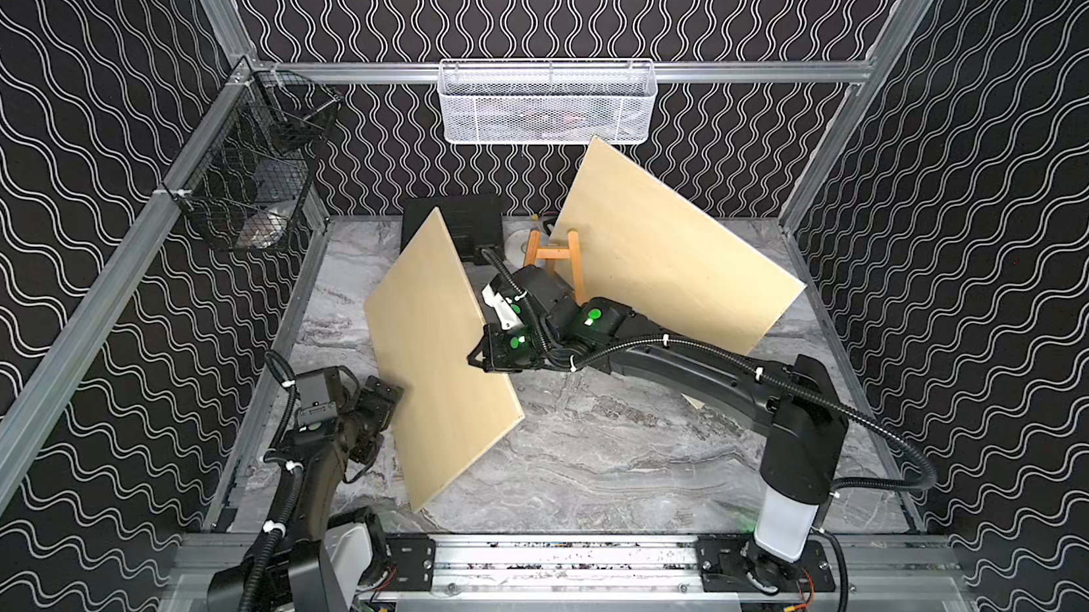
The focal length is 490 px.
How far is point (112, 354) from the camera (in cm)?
64.0
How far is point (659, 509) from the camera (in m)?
0.818
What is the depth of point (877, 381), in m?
0.948
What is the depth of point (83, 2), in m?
0.598
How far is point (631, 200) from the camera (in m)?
0.870
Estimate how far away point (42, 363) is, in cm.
54.3
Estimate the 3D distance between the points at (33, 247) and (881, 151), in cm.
129.9
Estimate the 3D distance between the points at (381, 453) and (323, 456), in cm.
31.0
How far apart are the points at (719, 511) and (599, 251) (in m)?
0.492
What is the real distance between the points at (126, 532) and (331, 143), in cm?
78.8
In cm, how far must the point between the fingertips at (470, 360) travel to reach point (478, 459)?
14.6
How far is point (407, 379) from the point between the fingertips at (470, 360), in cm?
18.5
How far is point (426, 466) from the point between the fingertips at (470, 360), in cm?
20.8
